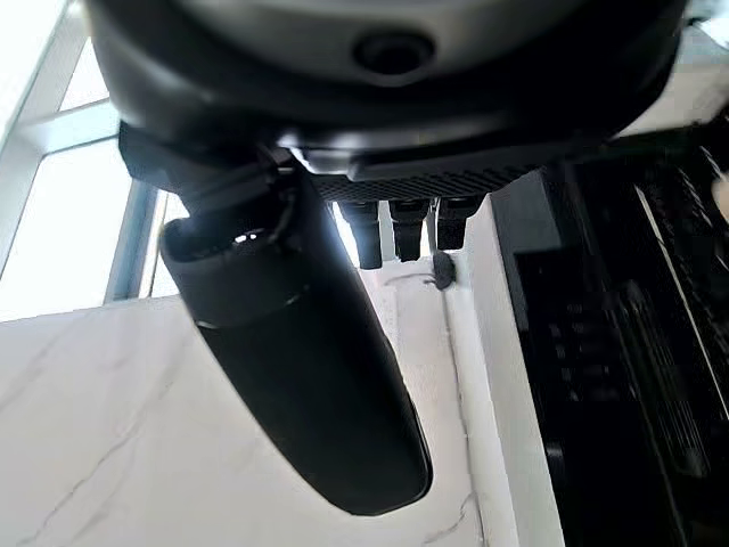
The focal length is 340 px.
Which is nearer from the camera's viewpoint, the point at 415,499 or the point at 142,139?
the point at 142,139

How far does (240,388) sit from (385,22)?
2.33 inches

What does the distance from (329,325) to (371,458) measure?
3.5 centimetres

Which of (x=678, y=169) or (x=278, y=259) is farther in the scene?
(x=678, y=169)

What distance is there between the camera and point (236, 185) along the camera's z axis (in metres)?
0.053

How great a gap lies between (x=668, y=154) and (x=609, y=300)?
0.729 feet

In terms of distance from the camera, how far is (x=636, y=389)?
1.102 ft

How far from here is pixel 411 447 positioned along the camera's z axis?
8.2cm

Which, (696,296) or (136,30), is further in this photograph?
(696,296)

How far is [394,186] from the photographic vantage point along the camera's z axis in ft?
0.257

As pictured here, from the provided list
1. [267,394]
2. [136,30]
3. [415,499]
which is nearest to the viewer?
[136,30]

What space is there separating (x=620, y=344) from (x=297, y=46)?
1.388ft

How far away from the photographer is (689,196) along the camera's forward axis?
40.7cm

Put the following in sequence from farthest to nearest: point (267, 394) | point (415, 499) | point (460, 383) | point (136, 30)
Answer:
point (460, 383) > point (415, 499) > point (267, 394) > point (136, 30)

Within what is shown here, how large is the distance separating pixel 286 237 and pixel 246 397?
1.22 inches

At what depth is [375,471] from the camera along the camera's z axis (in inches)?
3.02

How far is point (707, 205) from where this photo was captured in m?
0.400

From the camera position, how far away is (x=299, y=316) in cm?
5.6

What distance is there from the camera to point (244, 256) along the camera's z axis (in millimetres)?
51

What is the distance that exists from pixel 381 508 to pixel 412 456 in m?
0.017

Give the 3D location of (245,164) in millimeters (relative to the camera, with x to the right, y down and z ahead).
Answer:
(-18, -19, 52)

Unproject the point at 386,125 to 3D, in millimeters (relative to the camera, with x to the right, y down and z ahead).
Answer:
(3, -23, 48)

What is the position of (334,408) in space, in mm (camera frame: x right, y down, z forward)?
(-5, 23, 65)
